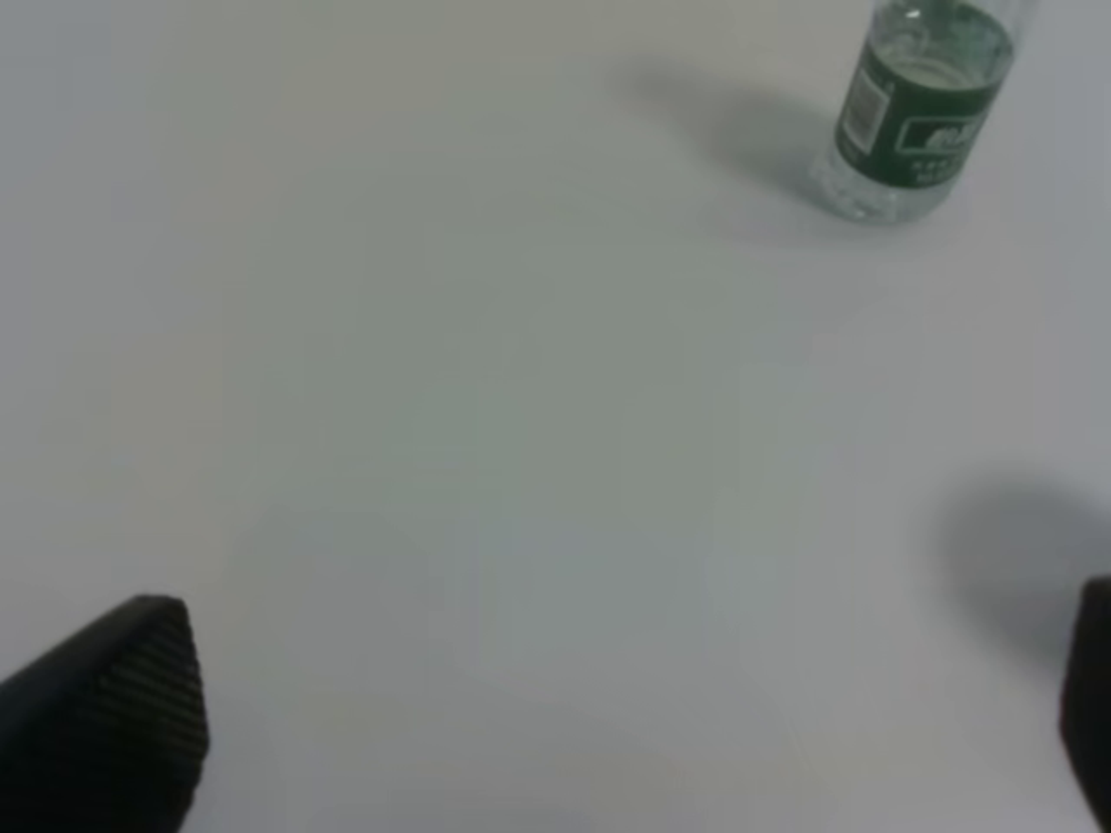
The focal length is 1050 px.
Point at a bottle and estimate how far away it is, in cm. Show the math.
Pixel: (912, 115)
Edge pixels: (855, 73), (983, 126)
Size in pixels = sqrt((983 - 855)^2 + (126 - 73)^2) = 139 px
True size: about 5.7 cm
Depth = focal length * true size / size in pixels = 1050 * 5.7 / 139 = 43.1 cm
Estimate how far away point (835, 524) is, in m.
0.382
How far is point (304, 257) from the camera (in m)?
0.442
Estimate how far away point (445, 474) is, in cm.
38.5
